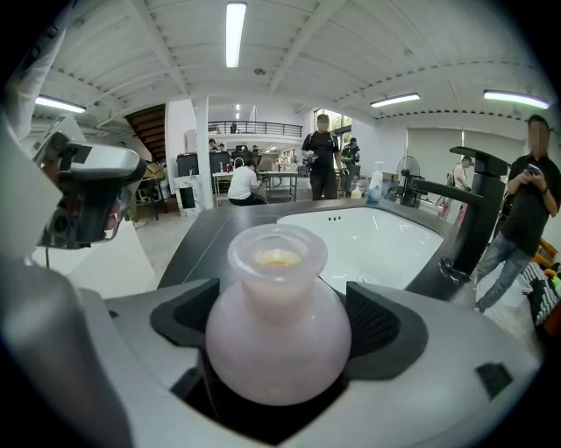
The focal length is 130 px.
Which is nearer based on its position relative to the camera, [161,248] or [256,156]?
[161,248]

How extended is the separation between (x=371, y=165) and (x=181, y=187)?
581.1 cm

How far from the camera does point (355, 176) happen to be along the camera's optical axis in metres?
4.22

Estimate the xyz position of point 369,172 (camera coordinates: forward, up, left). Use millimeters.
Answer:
(4197, 1724, -3326)

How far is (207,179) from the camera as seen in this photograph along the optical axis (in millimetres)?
2816

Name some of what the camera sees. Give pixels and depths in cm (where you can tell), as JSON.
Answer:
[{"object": "counter", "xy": [206, 235], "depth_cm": 23.2}, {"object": "bottle", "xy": [279, 328]}]

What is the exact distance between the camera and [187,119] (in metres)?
3.22

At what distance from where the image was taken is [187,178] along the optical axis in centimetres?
227.9

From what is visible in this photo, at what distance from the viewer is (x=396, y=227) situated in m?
0.35

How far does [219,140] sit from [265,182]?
5.98m

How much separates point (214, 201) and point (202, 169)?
0.92 metres

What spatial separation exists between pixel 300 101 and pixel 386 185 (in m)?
3.39

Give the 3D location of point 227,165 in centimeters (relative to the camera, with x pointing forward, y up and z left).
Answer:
(297.3, 130.8, 128.0)

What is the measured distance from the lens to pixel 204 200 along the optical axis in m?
2.92

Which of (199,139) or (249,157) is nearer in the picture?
(199,139)

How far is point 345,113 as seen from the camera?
10.131 ft

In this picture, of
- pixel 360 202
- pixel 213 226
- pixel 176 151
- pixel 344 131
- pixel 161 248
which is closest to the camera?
pixel 213 226

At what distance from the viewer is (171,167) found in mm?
2588
